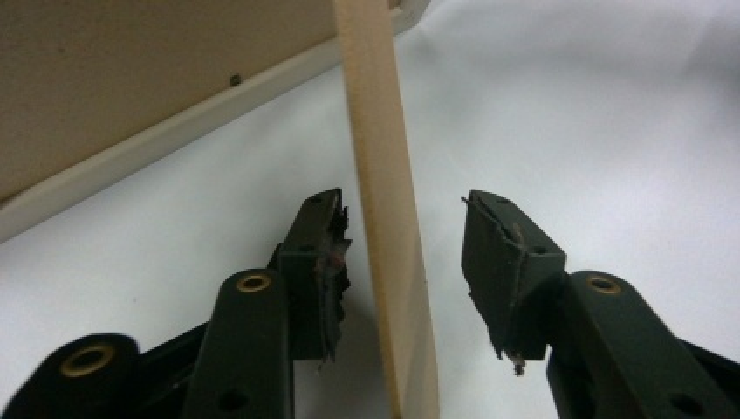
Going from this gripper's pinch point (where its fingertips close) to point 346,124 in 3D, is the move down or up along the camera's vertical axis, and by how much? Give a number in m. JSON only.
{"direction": "up", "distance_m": 0.049}

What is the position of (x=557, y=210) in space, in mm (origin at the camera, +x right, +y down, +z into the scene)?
(86, 1, 171)

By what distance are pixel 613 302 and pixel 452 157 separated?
127 millimetres

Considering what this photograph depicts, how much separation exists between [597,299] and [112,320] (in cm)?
15.9

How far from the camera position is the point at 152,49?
137 millimetres

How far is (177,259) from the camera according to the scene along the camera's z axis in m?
0.15

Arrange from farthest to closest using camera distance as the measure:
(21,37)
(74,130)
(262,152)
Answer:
(262,152), (74,130), (21,37)

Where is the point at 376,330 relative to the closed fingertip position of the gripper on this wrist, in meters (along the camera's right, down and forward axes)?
(-0.008, 0.039, 0.030)

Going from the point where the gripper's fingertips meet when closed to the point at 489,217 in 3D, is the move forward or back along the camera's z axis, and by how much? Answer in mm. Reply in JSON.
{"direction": "back", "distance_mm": 27}

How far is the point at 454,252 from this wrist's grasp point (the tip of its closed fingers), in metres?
0.05

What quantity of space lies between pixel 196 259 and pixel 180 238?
0.50 inches

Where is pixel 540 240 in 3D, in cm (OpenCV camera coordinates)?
(3.5, 0.6, 7.6)

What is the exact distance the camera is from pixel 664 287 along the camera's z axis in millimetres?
154

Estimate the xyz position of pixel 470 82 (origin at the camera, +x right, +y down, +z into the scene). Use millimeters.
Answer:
(57, -70, 210)

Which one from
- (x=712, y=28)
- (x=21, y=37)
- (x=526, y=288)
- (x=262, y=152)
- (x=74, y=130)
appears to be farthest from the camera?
(x=712, y=28)

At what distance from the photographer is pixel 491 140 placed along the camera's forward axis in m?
0.19

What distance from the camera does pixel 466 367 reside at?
136 mm

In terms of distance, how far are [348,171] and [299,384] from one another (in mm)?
92

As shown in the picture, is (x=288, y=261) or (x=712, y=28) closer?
(x=288, y=261)

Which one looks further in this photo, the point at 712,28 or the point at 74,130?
the point at 712,28

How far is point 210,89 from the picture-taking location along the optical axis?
0.562ft

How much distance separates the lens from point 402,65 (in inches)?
8.45

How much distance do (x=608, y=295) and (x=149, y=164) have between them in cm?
18.6

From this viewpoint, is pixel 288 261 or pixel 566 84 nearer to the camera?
pixel 288 261

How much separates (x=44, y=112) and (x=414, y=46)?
180mm

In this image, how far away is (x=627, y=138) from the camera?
0.635 feet

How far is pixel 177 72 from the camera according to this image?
15.1cm
